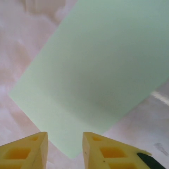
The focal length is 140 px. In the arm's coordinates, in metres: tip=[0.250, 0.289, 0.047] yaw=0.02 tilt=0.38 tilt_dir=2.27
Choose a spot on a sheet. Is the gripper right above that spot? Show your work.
Sheet: at (103, 67)
Spot straight below the gripper: (75, 116)
Offset right in the image ~ 0.024 m
Offset up in the image ~ 0.046 m
Image right, in the arm's axes = (cos(yaw), sin(yaw)) = (cos(0.02), sin(0.02)) = (1.000, 0.020)
Image up, in the arm's axes = (-sin(yaw), cos(yaw)) = (-0.020, 1.000)
Move = offset right * image right + offset up * image up = 0.024 * (1.000, 0.020) + 0.046 * (-0.020, 1.000) = (0.023, 0.046) m
Target = tip + move = (0.250, 0.289) + (0.023, 0.046) = (0.273, 0.335) m
Length of the move = sqrt(0.023**2 + 0.046**2) = 0.051 m
Lined up (within 0.02 m)? 0.051 >= 0.02, so no
